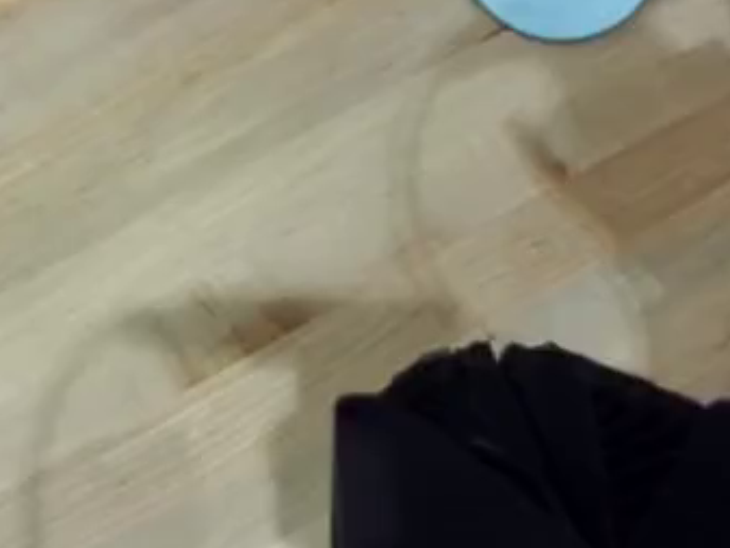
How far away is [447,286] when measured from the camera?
43.0 centimetres

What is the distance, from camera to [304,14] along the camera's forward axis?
0.44 meters

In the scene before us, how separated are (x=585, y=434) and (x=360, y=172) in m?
0.29

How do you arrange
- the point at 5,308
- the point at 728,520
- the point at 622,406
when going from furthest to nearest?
the point at 5,308
the point at 622,406
the point at 728,520

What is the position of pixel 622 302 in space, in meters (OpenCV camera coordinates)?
(0.140, 0.016, 0.440)

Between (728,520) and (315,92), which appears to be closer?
(728,520)

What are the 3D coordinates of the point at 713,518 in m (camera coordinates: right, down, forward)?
(0.060, 0.042, 0.139)

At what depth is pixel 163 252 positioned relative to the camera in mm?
415

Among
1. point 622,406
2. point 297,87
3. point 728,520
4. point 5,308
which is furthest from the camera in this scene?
point 297,87

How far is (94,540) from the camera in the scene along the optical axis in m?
0.39

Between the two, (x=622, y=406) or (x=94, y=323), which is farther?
(x=94, y=323)

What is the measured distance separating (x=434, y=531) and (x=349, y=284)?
0.970 feet

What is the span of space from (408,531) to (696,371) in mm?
354

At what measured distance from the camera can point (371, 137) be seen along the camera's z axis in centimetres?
43.6

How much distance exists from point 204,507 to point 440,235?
0.628 feet

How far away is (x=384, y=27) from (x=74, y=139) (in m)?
0.18

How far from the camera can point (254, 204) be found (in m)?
0.42

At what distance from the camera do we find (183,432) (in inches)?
15.88

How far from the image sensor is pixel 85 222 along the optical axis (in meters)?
0.41

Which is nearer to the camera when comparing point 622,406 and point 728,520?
point 728,520

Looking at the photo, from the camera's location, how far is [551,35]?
0.45m

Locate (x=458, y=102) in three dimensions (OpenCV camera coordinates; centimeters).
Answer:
(5.1, -9.4, 44.4)

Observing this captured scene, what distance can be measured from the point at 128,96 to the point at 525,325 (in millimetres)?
248
